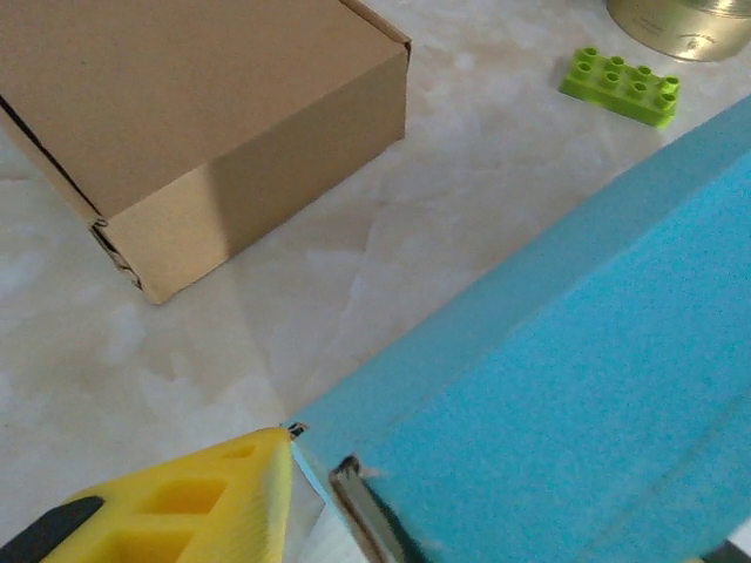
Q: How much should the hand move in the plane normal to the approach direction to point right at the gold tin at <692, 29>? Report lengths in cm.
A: Move 19.6 cm to the right and 9.0 cm up.
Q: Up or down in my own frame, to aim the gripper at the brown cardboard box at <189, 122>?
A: It's up.
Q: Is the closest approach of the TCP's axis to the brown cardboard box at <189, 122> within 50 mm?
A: Nope.
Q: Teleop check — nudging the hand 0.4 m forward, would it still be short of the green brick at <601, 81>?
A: Nope.
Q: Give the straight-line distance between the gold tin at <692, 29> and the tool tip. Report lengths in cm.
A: About 33.2 cm straight-line.
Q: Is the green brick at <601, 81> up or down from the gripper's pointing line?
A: Move up.
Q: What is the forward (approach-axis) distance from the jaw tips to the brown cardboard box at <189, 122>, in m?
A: 0.111 m from the fingertips.
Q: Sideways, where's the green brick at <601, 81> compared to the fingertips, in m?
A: 0.131 m to the right, more or less.
